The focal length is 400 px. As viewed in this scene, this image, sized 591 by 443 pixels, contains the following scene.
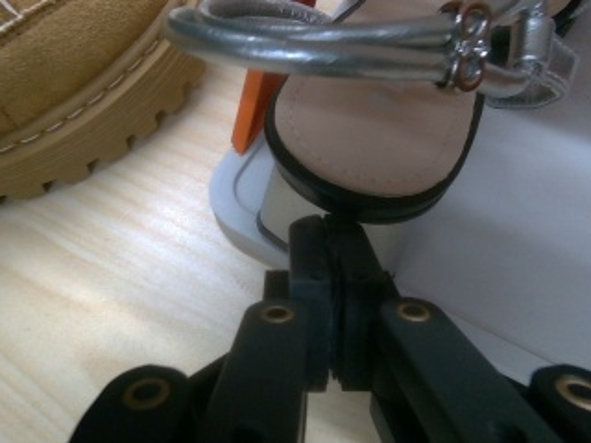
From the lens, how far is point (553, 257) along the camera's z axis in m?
0.140

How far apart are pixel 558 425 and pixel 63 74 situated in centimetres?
15.5

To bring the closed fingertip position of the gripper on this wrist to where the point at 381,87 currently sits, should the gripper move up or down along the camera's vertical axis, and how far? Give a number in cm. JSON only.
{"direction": "up", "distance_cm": 3.5}

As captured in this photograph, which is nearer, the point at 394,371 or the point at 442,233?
the point at 394,371

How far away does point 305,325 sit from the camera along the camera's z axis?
67mm

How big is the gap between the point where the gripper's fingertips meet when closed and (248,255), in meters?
0.047

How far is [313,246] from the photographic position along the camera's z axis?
8.9 cm

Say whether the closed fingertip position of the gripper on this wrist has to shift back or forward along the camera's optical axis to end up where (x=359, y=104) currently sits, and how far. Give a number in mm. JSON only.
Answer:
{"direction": "back", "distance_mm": 29}

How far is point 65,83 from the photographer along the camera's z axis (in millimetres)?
133

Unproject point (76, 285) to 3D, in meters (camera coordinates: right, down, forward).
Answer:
(-0.082, 0.024, 0.147)

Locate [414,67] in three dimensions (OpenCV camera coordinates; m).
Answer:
(0.018, -0.024, 0.062)

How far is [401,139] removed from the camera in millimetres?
100

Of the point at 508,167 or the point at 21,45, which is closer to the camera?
the point at 21,45

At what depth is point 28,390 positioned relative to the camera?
0.132 metres

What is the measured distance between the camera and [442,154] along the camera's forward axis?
99 mm

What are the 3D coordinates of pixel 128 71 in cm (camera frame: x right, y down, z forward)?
(-6.2, -5.5, 14.6)

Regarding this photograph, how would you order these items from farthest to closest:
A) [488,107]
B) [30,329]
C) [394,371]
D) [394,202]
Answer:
[488,107], [30,329], [394,202], [394,371]

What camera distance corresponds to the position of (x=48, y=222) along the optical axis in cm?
15.8

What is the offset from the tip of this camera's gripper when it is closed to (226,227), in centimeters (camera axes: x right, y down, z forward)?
(-3.2, -0.4, 3.6)

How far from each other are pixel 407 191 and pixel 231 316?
0.081 m

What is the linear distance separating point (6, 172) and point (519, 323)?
0.604 ft

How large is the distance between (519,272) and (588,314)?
2.3 cm

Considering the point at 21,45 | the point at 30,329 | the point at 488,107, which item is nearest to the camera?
the point at 21,45

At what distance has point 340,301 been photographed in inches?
3.10

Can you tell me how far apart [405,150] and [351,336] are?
4.8 cm

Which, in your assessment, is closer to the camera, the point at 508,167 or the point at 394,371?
the point at 394,371
